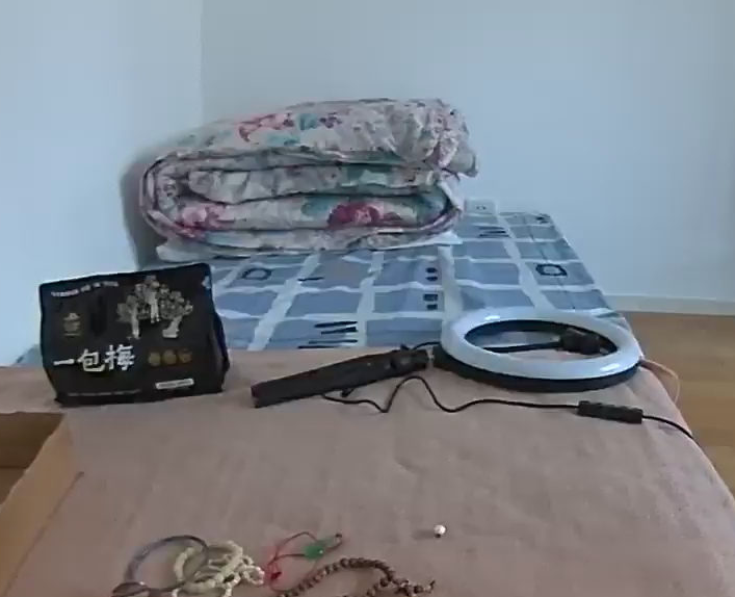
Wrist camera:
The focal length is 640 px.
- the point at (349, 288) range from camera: 1136 mm
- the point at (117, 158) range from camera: 1347 mm
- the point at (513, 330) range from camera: 868 mm
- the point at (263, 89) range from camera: 1771 mm
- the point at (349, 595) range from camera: 397 mm
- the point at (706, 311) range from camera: 1800 mm
